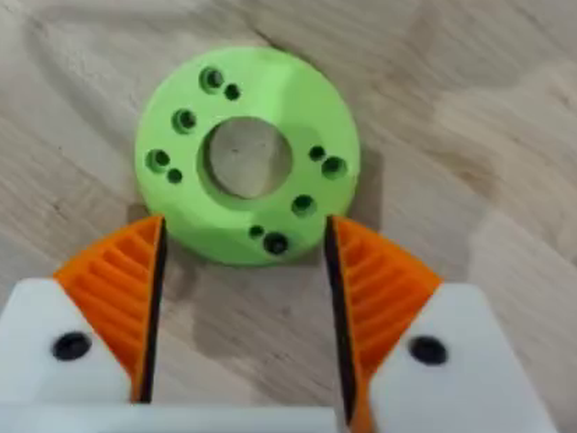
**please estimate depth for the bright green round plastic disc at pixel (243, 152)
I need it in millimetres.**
~219mm

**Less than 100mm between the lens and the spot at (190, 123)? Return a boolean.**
false

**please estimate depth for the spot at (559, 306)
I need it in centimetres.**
~24.2cm

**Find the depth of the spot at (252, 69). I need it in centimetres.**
~19.0cm

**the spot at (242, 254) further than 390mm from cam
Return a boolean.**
false

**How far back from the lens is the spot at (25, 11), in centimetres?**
~20.1cm

